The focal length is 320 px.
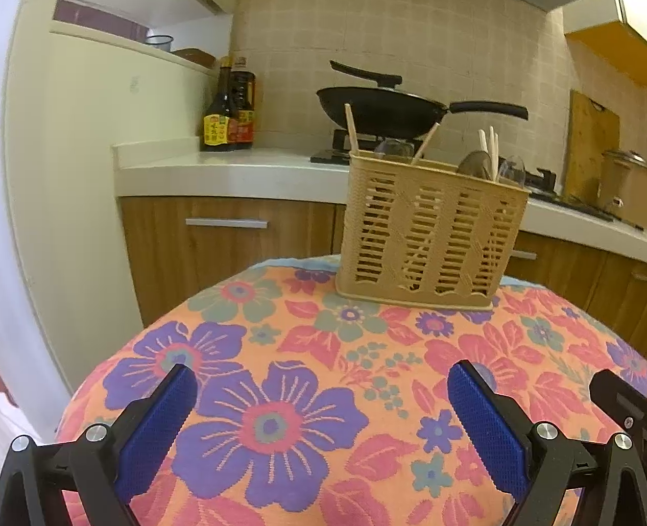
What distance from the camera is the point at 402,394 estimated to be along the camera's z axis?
21.0cm

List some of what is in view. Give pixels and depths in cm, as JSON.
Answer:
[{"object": "tan basket", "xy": [431, 242], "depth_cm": 29.3}, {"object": "black wok", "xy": [385, 110], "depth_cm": 59.2}]

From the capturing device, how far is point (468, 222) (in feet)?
0.925

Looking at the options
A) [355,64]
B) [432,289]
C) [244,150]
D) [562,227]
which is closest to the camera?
[432,289]

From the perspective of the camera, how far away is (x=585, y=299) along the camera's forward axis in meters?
0.518

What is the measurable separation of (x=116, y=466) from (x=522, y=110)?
0.712 meters

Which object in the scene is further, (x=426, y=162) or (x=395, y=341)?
(x=426, y=162)

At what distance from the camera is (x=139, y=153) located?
50.9 centimetres

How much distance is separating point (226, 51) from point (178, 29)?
238mm

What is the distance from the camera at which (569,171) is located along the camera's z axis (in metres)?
0.895

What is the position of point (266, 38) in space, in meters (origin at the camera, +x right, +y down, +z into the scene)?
(-0.191, -0.764, 0.851)

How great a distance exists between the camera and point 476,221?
28.0 centimetres

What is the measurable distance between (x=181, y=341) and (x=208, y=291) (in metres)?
0.082

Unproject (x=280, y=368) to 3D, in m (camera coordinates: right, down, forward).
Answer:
(-0.033, 0.079, 0.227)

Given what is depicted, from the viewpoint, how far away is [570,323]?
308mm

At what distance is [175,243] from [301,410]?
1.428 feet

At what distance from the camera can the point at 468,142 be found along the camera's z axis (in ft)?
3.117

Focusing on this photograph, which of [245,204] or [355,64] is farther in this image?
[355,64]
